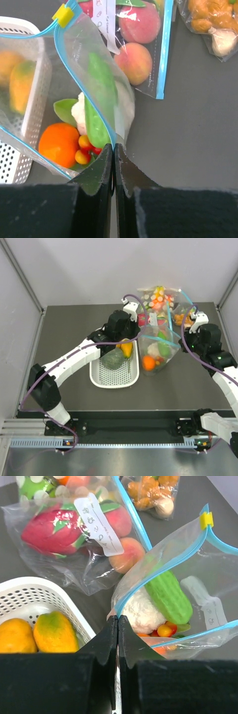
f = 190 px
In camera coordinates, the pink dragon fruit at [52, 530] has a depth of 33.2 centimetres.
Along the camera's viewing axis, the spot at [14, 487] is 43.7 centimetres out.
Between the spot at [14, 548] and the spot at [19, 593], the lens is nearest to the spot at [19, 593].
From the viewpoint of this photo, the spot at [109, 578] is 39.8 centimetres away.
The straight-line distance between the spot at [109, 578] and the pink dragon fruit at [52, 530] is 14.0 centimetres.
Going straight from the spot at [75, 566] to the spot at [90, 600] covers 7.6 centimetres.
